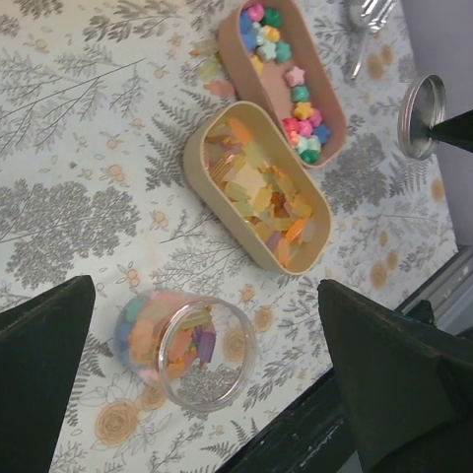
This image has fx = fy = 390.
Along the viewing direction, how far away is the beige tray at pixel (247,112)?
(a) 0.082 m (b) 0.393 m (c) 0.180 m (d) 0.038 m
(b)

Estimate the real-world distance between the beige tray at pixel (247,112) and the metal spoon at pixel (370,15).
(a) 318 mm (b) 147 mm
(a)

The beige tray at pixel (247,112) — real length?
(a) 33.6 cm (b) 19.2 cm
(b)

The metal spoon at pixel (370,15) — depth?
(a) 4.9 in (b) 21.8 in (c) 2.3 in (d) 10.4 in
(b)

